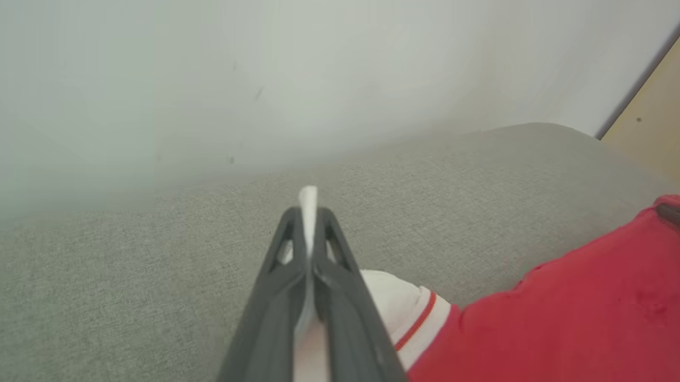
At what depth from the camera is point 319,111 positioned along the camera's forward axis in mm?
454

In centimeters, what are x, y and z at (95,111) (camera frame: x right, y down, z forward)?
(-22.5, -7.4, 30.0)

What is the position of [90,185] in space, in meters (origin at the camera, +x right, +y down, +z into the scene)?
(-0.258, -0.005, 0.337)

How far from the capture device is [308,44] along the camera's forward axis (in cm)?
38.8

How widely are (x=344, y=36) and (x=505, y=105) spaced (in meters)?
0.413

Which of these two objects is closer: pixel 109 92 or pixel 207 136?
pixel 109 92

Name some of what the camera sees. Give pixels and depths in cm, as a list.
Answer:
- pale wall (120,40): 27.9 cm

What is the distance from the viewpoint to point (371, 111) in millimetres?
507

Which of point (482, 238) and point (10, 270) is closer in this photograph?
point (10, 270)

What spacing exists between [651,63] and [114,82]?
4.022ft

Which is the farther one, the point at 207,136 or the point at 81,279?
the point at 207,136

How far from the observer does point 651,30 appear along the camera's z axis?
861 mm

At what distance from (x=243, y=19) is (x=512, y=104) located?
55.7 centimetres

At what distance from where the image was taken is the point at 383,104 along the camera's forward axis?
51.3cm

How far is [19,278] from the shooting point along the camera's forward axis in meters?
0.179

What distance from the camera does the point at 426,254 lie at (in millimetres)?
285

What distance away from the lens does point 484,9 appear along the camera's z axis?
513mm

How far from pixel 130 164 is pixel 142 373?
0.838 ft
